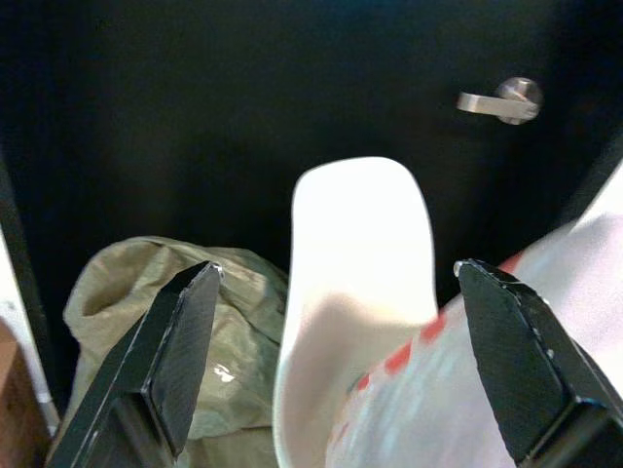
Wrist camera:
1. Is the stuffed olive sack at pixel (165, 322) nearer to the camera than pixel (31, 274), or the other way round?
the stuffed olive sack at pixel (165, 322)
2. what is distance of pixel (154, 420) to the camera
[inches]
2.8 inches
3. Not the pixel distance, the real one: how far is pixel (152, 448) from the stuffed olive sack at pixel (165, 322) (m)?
0.023 meters
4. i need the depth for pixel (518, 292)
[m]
0.085 meters
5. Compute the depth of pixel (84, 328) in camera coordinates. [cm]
46.2 centimeters
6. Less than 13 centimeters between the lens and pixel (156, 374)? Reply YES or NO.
YES
